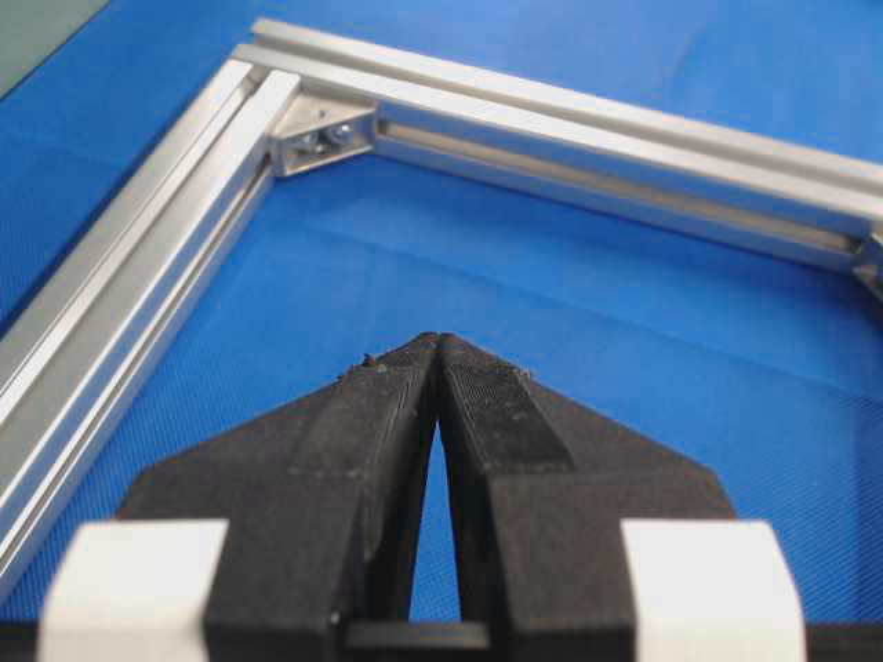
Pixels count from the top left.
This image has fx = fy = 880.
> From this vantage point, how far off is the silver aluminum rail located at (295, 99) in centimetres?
31.2
